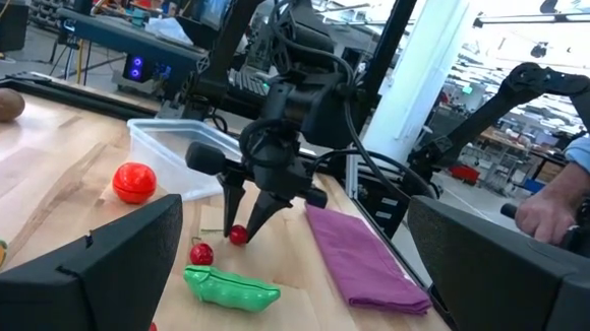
Input: How much approach distance remains between the fingertips and the green pod at (222, 288)?
A) 41.0 centimeters
B) 15.5 centimeters
C) 9.6 centimeters
D) 25.2 centimeters
Output: B) 15.5 centimeters
Input: What's the sideways correction so the jaws line up with the red ball at (134, 178)?
A) right by 18.6 centimeters
B) left by 18.6 centimeters
Output: B) left by 18.6 centimeters
Input: Is the green pod at (222, 288) left or right of the gripper, and by how much?
A) right by 5.4 centimeters
B) left by 5.4 centimeters
Output: B) left by 5.4 centimeters
Input: What vertical offset, in the gripper frame, lies between the green pod at (222, 288) and the gripper's approach axis?
A) up by 17.7 centimeters
B) down by 17.7 centimeters
Output: B) down by 17.7 centimeters
